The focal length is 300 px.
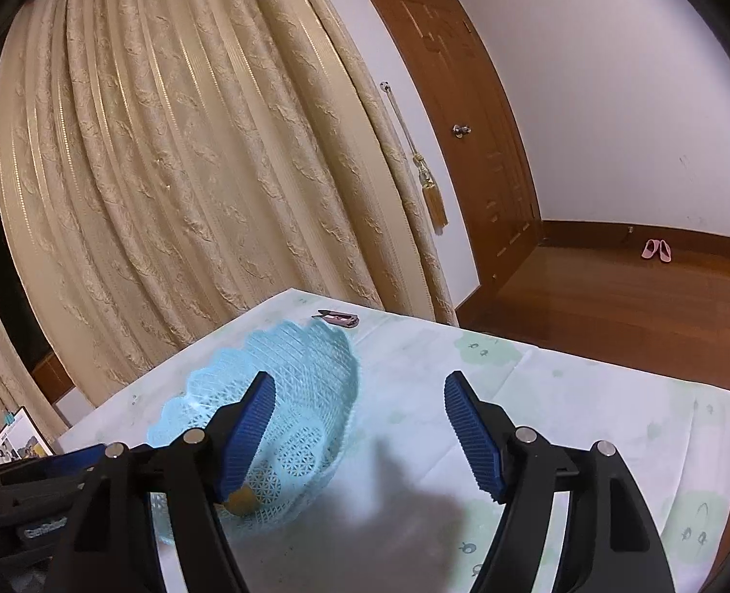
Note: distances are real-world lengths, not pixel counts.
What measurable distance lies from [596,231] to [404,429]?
227.8cm

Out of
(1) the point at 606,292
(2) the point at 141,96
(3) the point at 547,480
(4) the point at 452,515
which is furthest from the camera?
(1) the point at 606,292

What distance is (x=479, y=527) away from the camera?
0.112 metres

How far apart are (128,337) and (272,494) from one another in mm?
595

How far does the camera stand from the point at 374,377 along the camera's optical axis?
26.5 centimetres

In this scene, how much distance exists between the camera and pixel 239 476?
0.233 ft

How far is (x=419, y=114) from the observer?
1149 mm

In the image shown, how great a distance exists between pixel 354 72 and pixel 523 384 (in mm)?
978

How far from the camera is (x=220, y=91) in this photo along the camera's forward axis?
0.596 metres

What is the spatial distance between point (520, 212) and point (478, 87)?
0.880m

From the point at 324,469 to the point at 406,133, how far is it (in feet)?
4.065

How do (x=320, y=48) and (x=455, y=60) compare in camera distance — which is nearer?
(x=320, y=48)

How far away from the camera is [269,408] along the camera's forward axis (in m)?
0.107

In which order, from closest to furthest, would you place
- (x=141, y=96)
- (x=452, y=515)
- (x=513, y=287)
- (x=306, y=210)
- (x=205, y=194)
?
(x=452, y=515) < (x=141, y=96) < (x=205, y=194) < (x=306, y=210) < (x=513, y=287)

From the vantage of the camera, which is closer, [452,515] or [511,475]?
[511,475]

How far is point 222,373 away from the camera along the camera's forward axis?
0.898 ft

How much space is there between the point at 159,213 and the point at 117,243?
0.473ft

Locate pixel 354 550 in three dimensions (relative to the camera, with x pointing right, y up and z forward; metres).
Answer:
(-0.005, -0.143, 0.123)

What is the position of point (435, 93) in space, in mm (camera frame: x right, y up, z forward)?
(358, 1012, 1201)

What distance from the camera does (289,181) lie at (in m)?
0.773

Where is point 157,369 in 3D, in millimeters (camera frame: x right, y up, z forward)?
(-383, -135, 441)

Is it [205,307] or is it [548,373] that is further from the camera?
[205,307]

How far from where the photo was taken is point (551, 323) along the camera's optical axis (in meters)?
1.275
